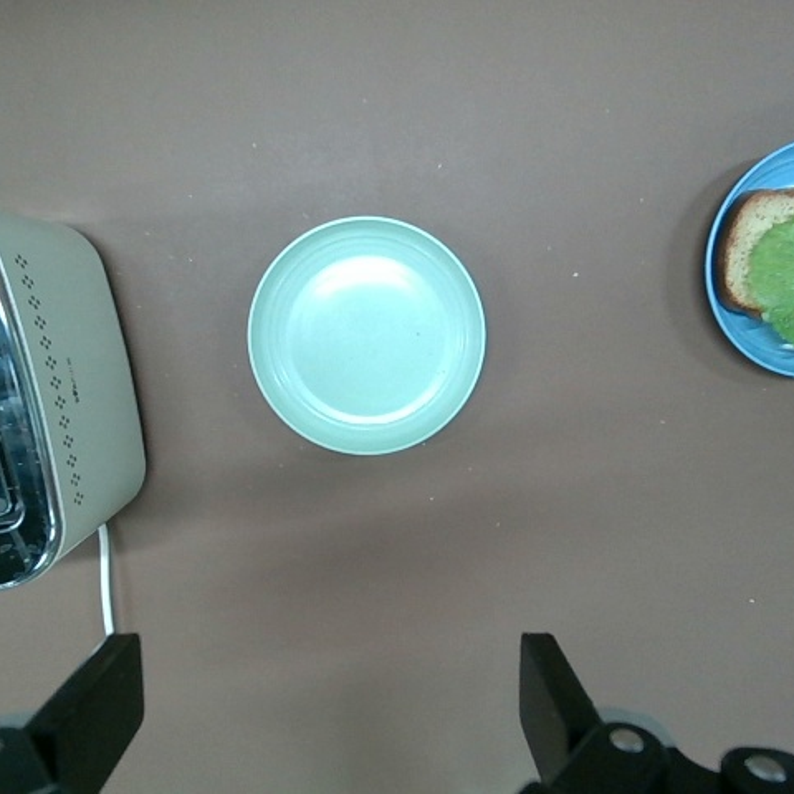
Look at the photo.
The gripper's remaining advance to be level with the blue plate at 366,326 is 400 mm.
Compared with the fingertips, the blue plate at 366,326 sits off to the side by 3 mm right.
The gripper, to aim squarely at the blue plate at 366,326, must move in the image up.
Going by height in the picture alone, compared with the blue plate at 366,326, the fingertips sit lower.
